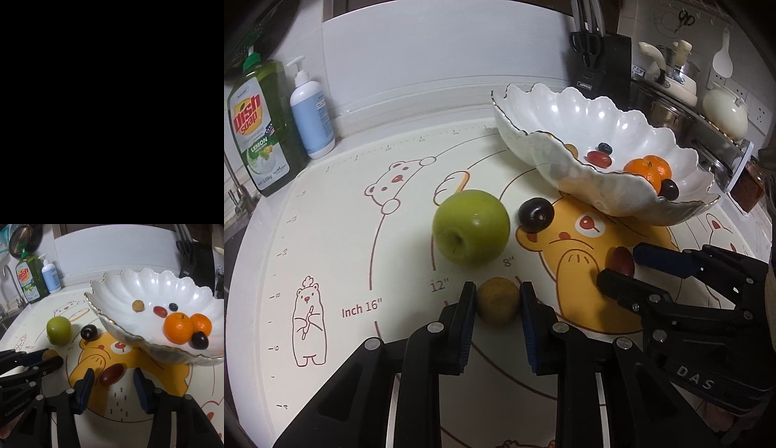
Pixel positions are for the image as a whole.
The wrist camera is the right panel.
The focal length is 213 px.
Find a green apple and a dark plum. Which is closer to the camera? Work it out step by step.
Green apple: at (471, 227), depth ≈ 11.5 cm
Dark plum: at (535, 214), depth ≈ 15.1 cm
Compare the depths: 11.5 < 15.1
Answer: green apple
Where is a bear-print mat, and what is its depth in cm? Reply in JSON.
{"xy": [345, 241], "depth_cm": 14.9}
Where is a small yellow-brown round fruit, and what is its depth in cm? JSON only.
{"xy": [499, 302], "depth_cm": 10.4}
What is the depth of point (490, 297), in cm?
10.5
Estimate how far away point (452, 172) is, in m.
0.21
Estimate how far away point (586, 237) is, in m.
0.17
